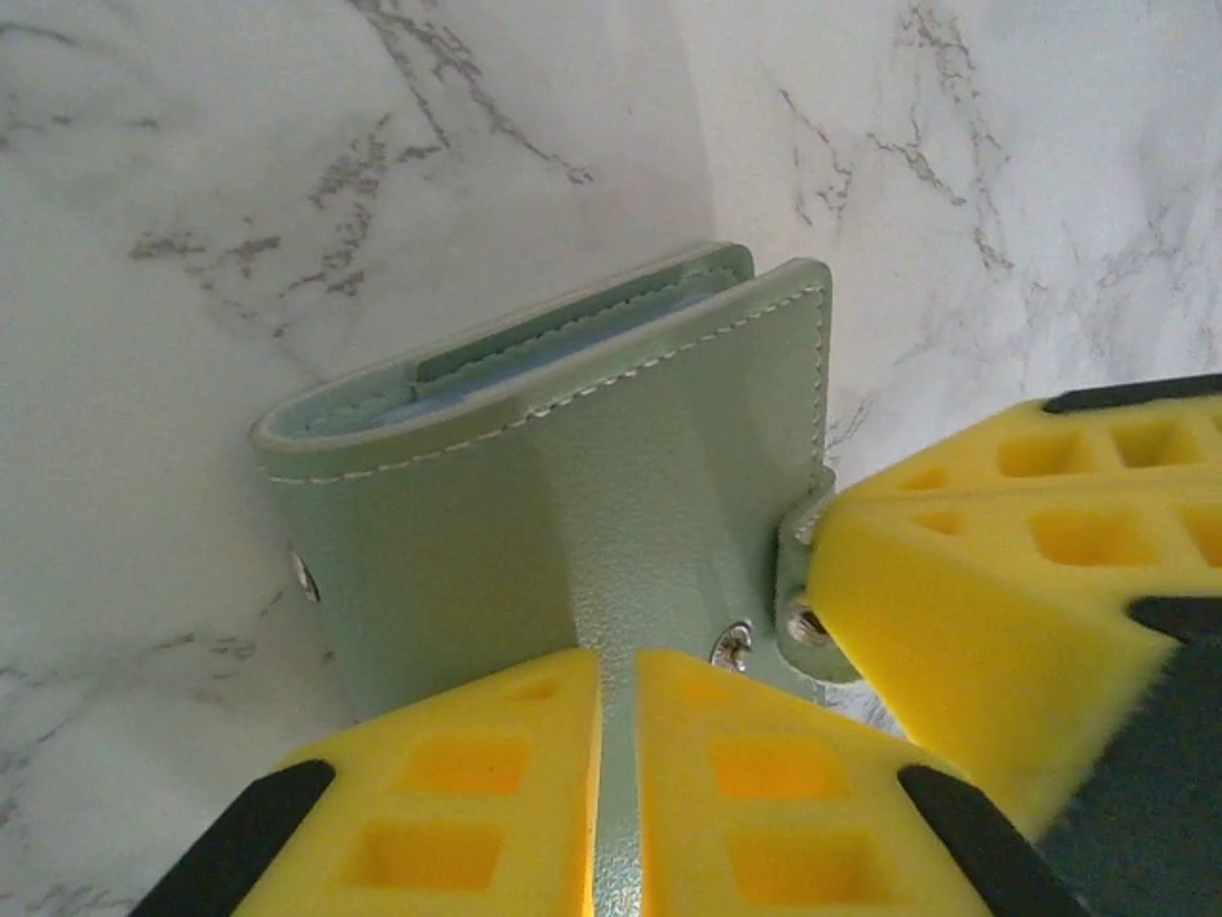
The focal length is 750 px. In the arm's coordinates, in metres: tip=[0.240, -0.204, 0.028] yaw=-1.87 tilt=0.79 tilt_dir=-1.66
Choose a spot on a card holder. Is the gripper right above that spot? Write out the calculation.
Card holder: at (575, 480)
Going straight down, the gripper lands at: (614, 687)
Error right in the picture ≈ -0.005 m
Error up in the picture ≈ 0.031 m
Picture right, in the arm's axes = (cos(yaw), sin(yaw)) = (cos(-1.87), sin(-1.87)) = (-0.295, -0.956)
Picture up, in the arm's axes = (-sin(yaw), cos(yaw)) = (0.956, -0.295)
Move = error right × picture right + error up × picture up = -0.005 × (-0.295, -0.956) + 0.031 × (0.956, -0.295) = (0.031, -0.004) m
New position = tip + move = (0.240, -0.204) + (0.031, -0.004) = (0.271, -0.208) m
Length of the move = √(0.031² + (-0.004)²) = 0.031 m
Lined up (within 0.02 m)? 0.031 ≥ 0.02, so no
